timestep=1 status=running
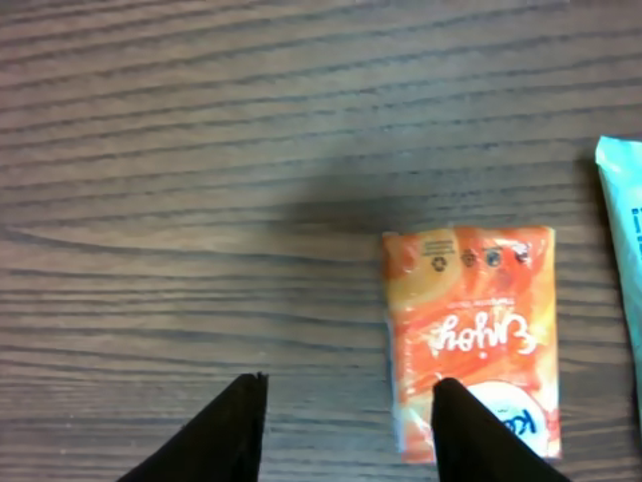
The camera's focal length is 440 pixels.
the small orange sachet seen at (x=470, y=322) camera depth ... 13 cm
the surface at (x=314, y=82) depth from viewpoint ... 15 cm
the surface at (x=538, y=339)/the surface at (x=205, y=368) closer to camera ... the surface at (x=538, y=339)
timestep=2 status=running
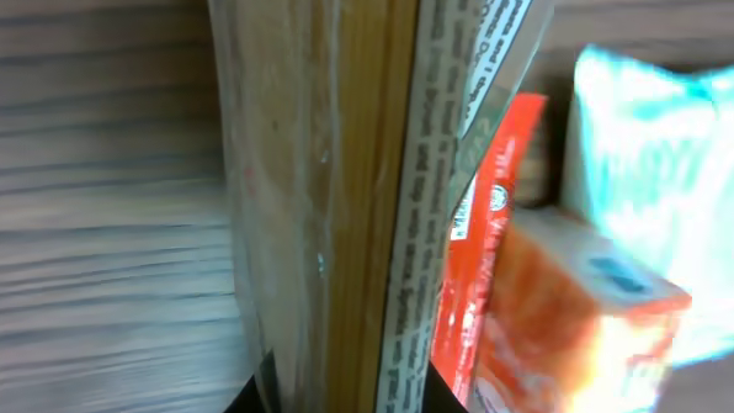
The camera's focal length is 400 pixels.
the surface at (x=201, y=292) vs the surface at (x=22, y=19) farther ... the surface at (x=201, y=292)
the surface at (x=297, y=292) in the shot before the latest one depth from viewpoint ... 16 cm
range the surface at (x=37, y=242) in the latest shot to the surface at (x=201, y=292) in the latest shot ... 4 cm
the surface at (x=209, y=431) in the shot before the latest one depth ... 7 cm
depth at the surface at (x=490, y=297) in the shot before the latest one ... 13 cm
